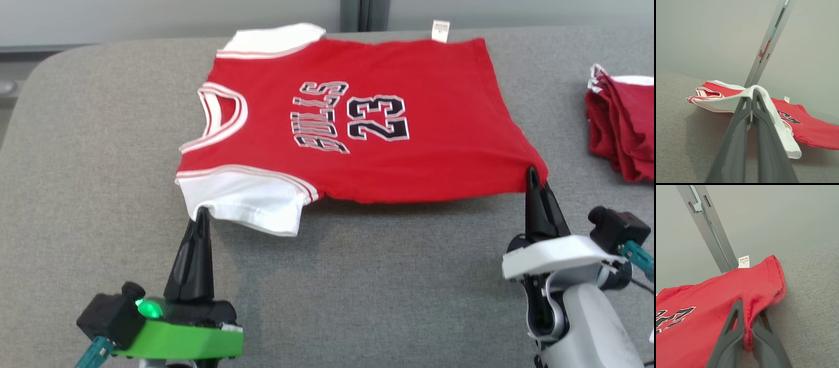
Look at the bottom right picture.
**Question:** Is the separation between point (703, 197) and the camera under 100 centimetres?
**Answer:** yep

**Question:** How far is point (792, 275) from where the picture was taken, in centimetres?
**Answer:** Around 30.5 centimetres.

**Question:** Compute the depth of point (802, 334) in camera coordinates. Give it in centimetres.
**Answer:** Roughly 20.1 centimetres.

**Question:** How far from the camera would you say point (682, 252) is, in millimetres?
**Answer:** Its depth is about 685 millimetres.

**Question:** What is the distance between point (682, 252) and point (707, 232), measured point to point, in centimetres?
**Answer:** Around 11.9 centimetres.

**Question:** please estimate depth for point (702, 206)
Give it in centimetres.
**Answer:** The depth is 61.3 centimetres.

